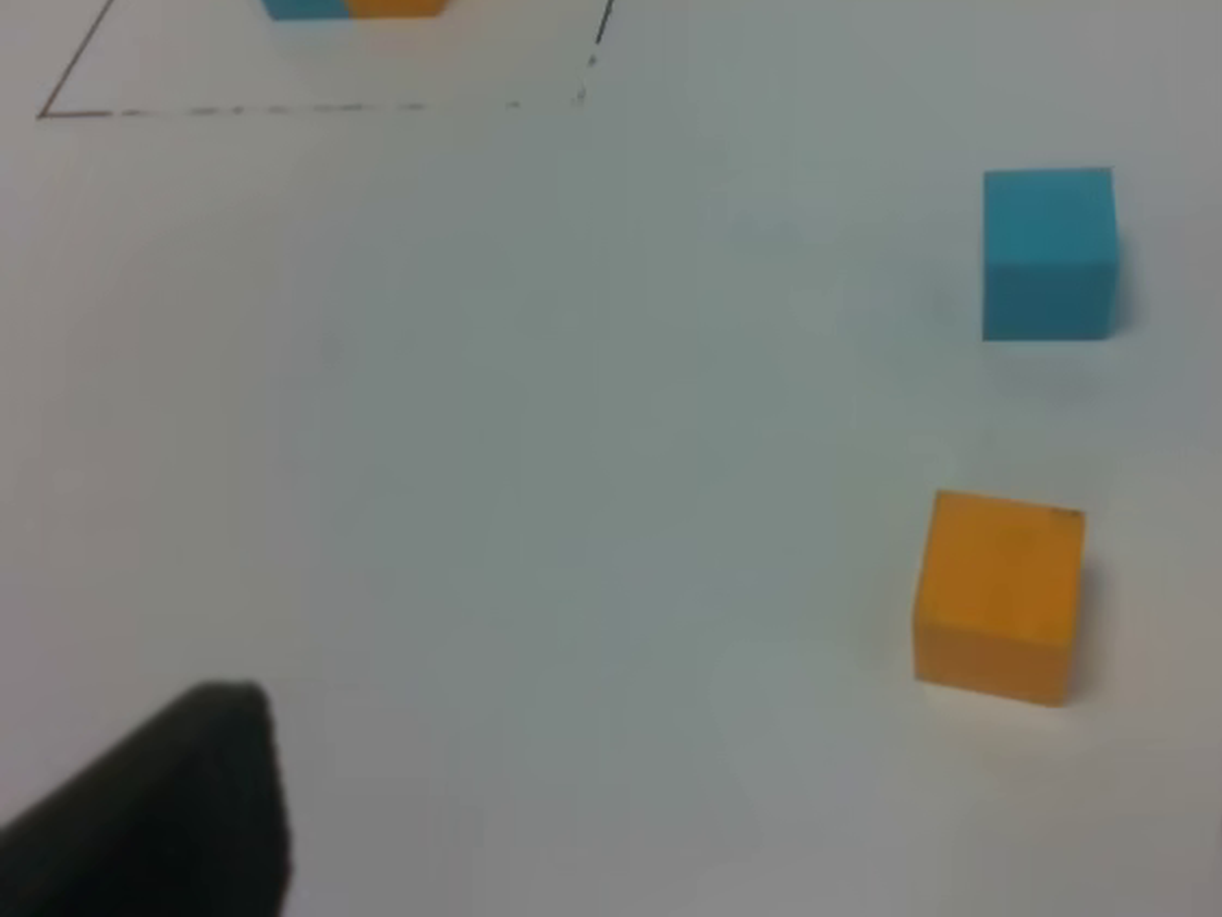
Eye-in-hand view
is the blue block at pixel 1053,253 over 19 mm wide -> yes
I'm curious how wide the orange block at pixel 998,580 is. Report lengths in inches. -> 1.6 in
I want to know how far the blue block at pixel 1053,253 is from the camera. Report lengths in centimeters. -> 40.9 cm
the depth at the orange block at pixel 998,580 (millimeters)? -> 348 mm
